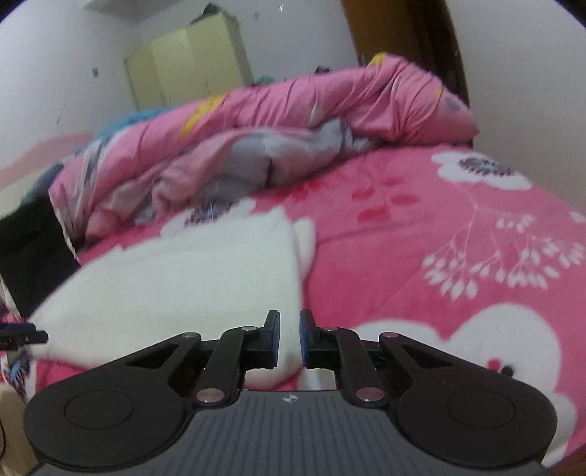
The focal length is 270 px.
**Question:** Taking the surface at (92, 107) as the reference, how far behind it is the surface at (206, 72) in depth?
(a) 15.2 inches
(b) 56.6 inches
(c) 23.5 inches
(d) 36.5 inches
**Answer:** a

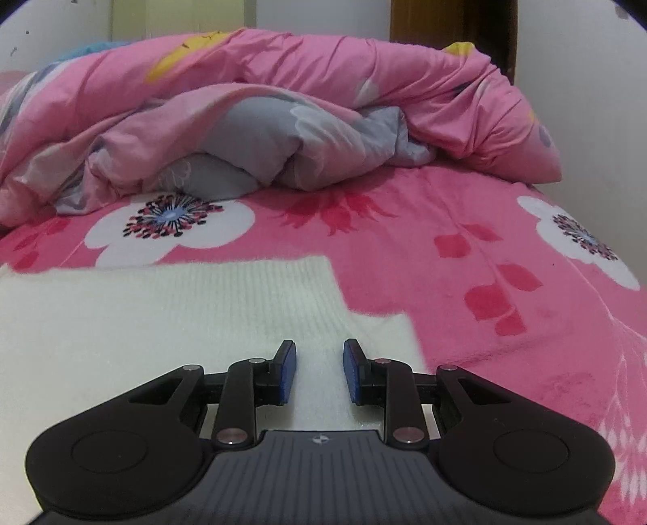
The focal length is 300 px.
**Question:** Taking the surface at (536, 255) as the reference, how far behind it is the surface at (359, 43) in depth?
(a) 1.0 inches
(b) 2.1 inches
(c) 4.5 inches
(d) 0.5 inches
**Answer:** c

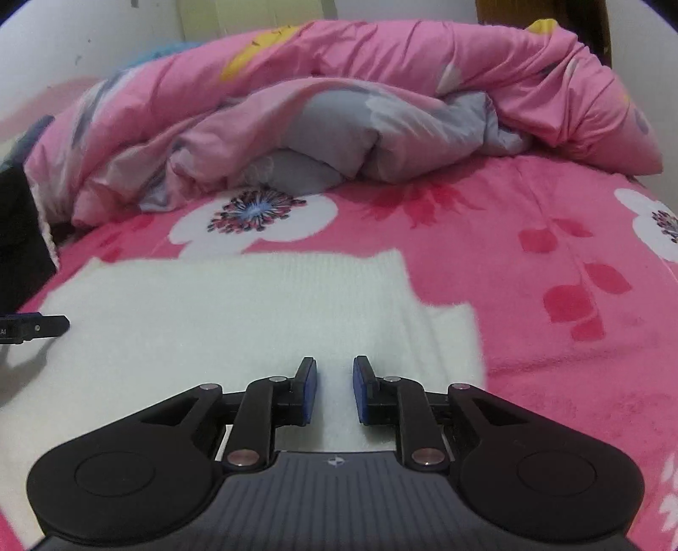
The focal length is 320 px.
**Question:** Taking the surface at (263, 273) as the reference, how far behind it is the surface at (225, 82) in depth?
(a) 7.1 inches
(b) 14.5 inches
**Answer:** a

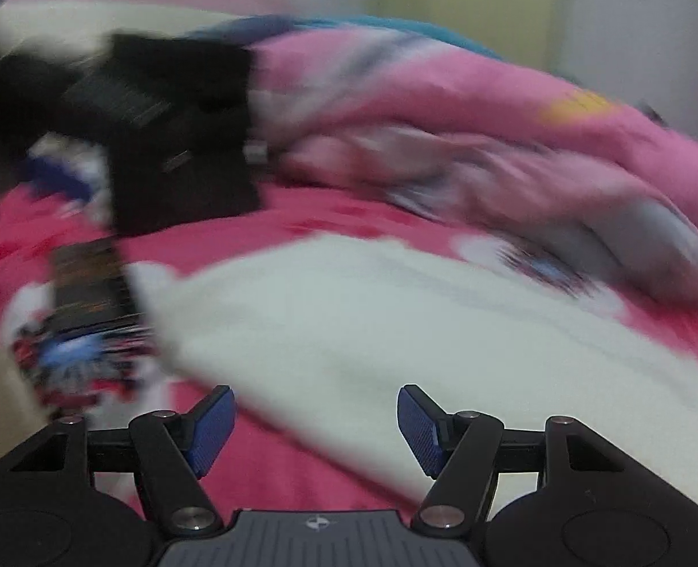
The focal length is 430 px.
**Question:** Taking the surface at (64, 116) as the reference, how far behind it is the surface at (227, 170) in depth?
(a) 7.0 inches
(b) 10.7 inches
(c) 24.7 inches
(d) 16.2 inches
**Answer:** d

